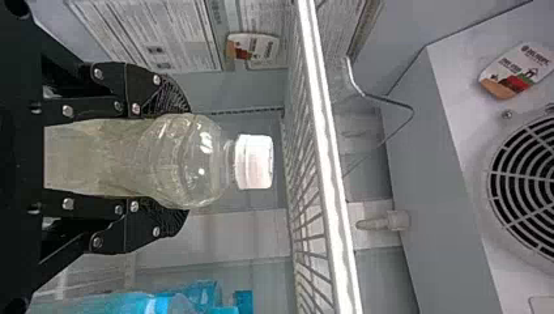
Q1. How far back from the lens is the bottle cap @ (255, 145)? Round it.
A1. ~6 in

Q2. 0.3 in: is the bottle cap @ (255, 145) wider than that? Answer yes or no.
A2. yes

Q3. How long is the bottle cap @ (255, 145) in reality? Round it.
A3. ~1 in

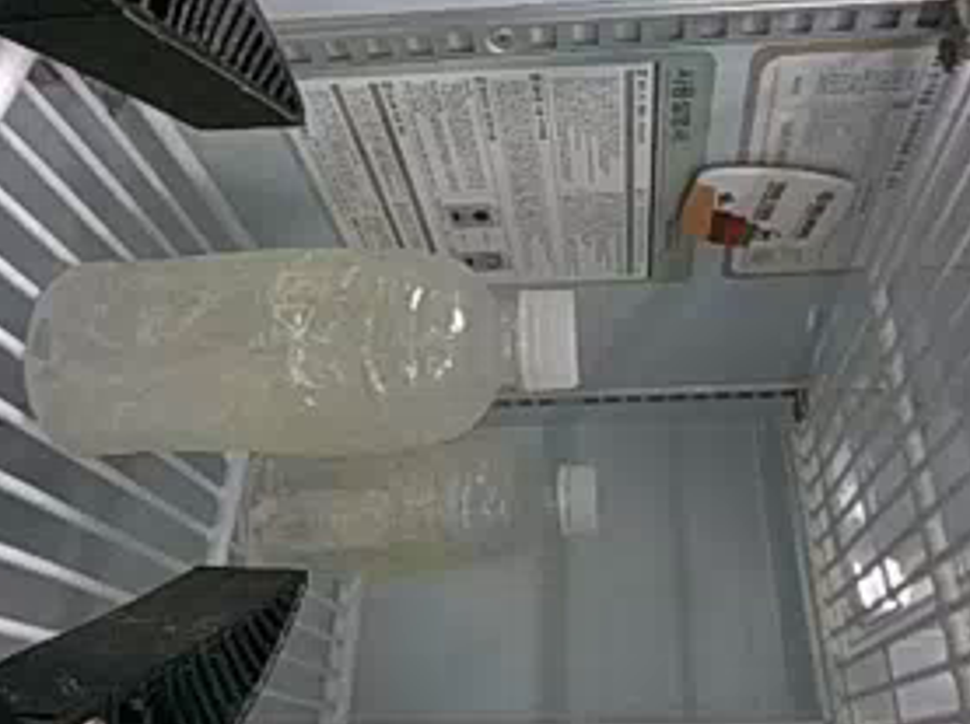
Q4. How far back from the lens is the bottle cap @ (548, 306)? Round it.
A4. ~9 in

